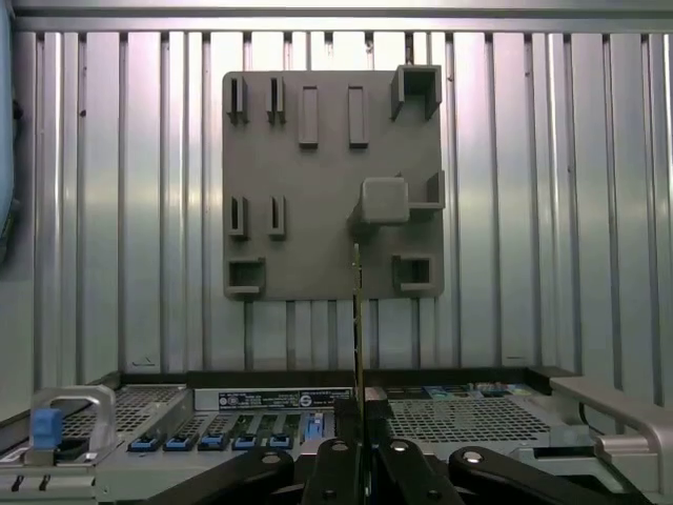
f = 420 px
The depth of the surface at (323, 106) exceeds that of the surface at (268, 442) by 5.6 inches.
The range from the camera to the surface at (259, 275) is 15.0 inches.
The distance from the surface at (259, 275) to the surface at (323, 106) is 6.7 inches.
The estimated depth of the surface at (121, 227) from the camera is 15.6 inches.
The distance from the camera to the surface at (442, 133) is 16.0 inches.
